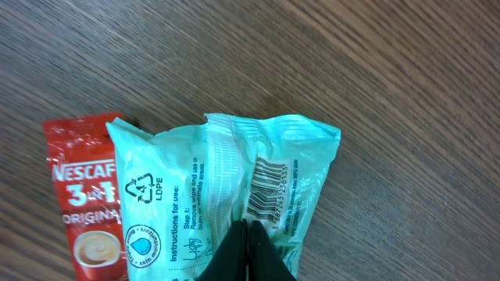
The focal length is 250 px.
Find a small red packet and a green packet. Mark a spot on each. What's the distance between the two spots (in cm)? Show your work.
Small red packet: pixel (80, 158), depth ≈ 9.6 cm
Green packet: pixel (224, 171), depth ≈ 9.3 cm
Gap across the image ≈ 5.6 cm
Depth gap = 9.6 - 9.3 = 0.3 cm
Total distance = √(gap across the image² + depth gap²) = √(5.6² + 0.3²) = 5.6 cm
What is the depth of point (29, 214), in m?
0.104
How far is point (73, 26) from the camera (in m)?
0.095
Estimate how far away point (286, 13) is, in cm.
10.2
